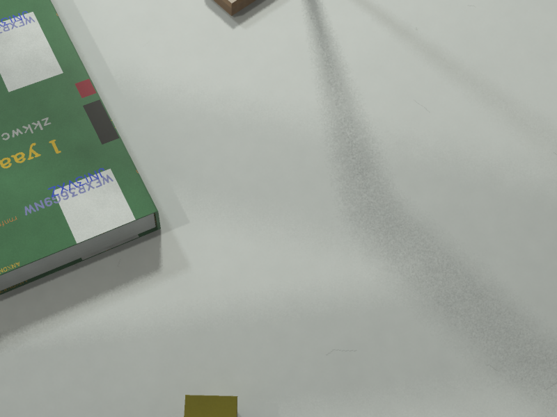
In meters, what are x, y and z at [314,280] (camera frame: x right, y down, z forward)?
(0.021, 0.043, 0.525)

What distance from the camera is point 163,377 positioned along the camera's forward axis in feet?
1.61

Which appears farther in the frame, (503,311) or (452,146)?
(452,146)

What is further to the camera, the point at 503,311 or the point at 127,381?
the point at 503,311

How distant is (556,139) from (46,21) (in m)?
0.35

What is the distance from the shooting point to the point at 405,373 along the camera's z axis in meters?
0.50

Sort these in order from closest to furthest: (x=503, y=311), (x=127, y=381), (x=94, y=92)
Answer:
(x=127, y=381), (x=503, y=311), (x=94, y=92)

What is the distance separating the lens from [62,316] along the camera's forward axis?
507 millimetres

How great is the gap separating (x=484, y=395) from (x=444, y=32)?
0.877ft

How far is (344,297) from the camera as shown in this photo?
0.52m

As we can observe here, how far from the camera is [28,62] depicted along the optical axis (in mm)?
569

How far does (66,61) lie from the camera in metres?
0.57

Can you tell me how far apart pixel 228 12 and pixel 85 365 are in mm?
273

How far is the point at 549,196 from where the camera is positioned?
56.3 centimetres

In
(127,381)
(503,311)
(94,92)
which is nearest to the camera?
(127,381)

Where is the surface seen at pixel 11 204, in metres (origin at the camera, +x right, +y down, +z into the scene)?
(-0.157, -0.002, 0.516)

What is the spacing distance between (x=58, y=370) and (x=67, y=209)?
0.09 m

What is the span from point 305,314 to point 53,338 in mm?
145

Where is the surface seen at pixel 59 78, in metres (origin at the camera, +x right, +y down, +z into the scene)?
(-0.141, -0.084, 0.564)

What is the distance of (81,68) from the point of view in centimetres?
56.8

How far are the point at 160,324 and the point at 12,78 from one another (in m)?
0.19

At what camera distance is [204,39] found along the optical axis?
2.015 ft
